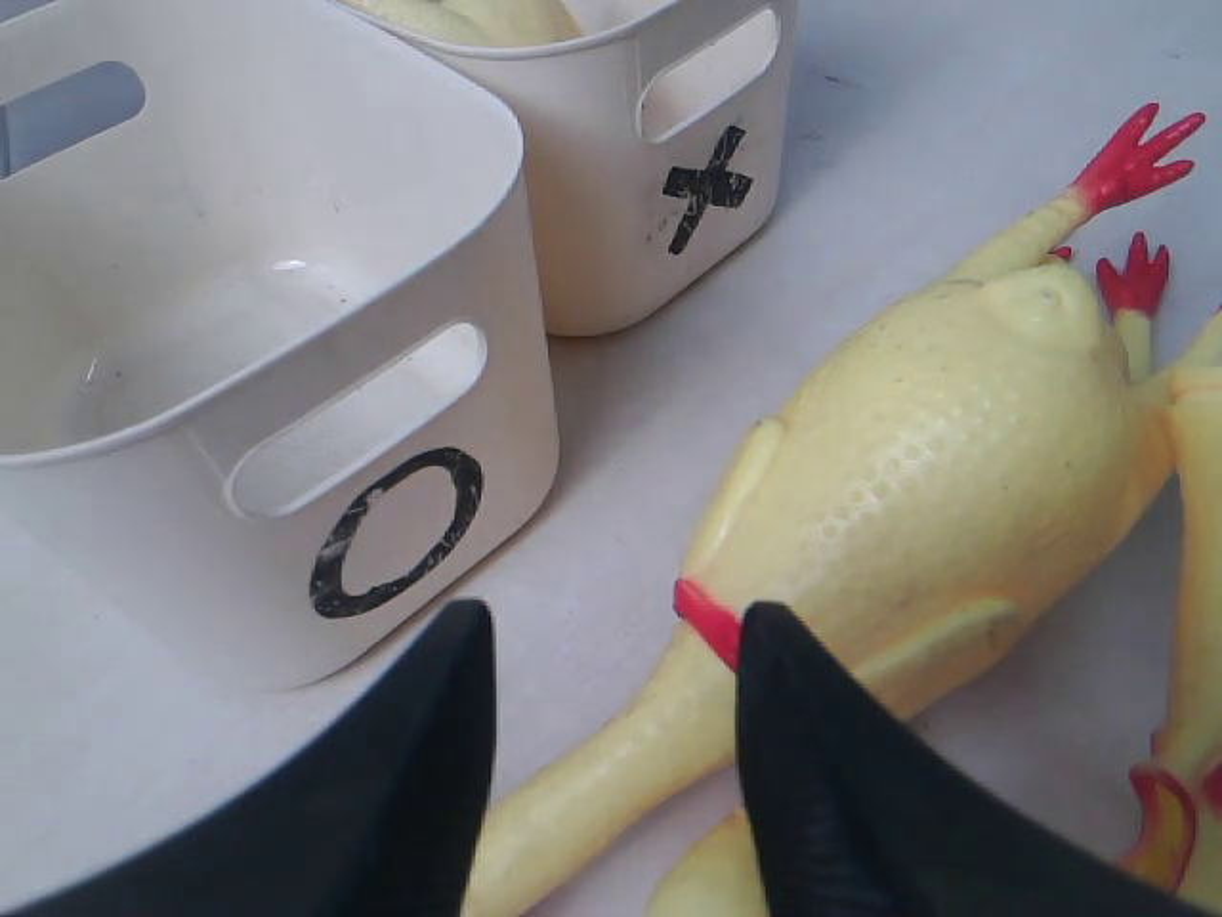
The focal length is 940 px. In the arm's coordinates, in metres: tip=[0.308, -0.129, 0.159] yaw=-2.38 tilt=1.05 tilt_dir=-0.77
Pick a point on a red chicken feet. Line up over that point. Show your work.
Red chicken feet: at (1127, 172)
Going straight down, the gripper lands: below the image
Offset right in the image: about 0.156 m
Offset up in the image: about 0.198 m
Image right, in the arm's axes = (cos(yaw), sin(yaw)) = (cos(-2.38), sin(-2.38)) = (-0.724, -0.690)
Image up, in the arm's axes = (-sin(yaw), cos(yaw)) = (0.690, -0.724)
Move = offset right * image right + offset up * image up = 0.156 * (-0.724, -0.690) + 0.198 * (0.690, -0.724) = (0.024, -0.251) m
Target = tip + move = (0.308, -0.129) + (0.024, -0.251) = (0.332, -0.380) m
Length of the move = sqrt(0.024^2 + (-0.251)^2) = 0.252 m
Lined up before the move (within 0.02 m)? 0.252 >= 0.02, so no
